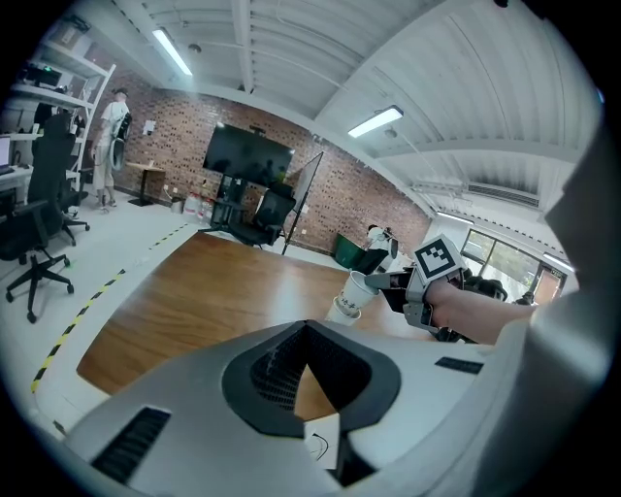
> Estimate depth: the spot at pixel column 310, row 271.
Looks like 0.66 metres.
> How far away does the standing cup seen at column 340, row 314 sit from the point where this was shot?
I'd say 0.30 metres.
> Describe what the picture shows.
A fisheye view of a workspace shows a wooden table, a hand-worn gripper with a square black-and-white marker handling a paper cup, and chairs, a large screen and a standing person in the background.
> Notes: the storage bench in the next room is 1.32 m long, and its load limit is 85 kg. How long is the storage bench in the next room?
The storage bench is 1.32 m long.
> Estimate how far from the lens the spot at pixel column 298, row 113 is.
The depth is 2.41 metres.
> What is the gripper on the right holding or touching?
A white paper cup
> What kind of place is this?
It is an indoor office or workshop space with a brick wall and a white ceiling.
